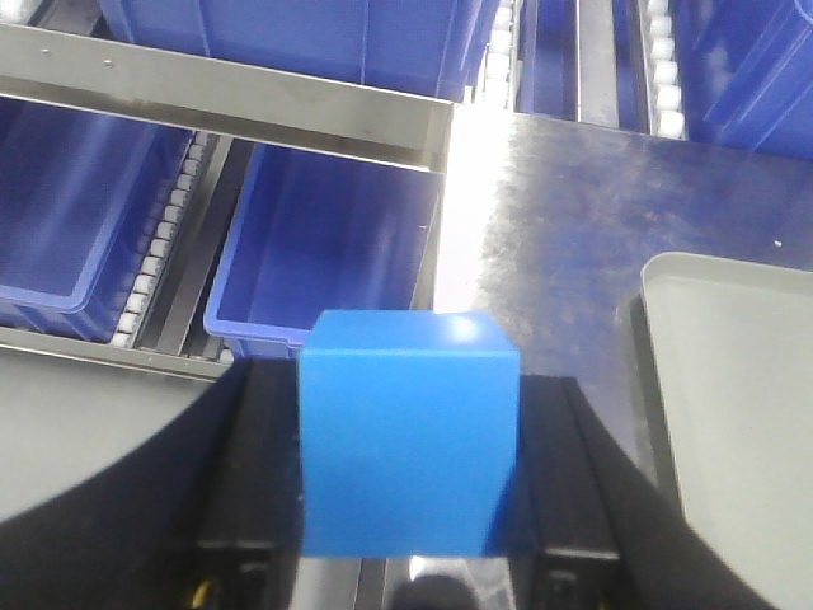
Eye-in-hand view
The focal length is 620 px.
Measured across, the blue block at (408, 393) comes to 3.3 centimeters.
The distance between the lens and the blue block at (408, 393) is 9.3 centimeters.
